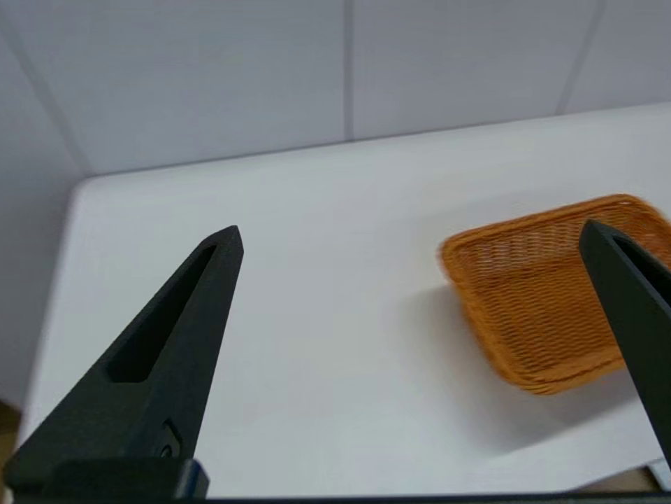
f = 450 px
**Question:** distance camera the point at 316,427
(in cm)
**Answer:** 44.9 cm.

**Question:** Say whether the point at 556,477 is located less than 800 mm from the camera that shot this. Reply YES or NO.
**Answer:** YES.

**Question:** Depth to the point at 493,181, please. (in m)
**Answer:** 0.676 m.

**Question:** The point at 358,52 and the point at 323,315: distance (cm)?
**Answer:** 36.9 cm.

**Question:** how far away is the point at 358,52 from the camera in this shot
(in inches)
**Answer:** 24.9 in.

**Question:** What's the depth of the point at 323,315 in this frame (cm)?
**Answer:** 53.3 cm.

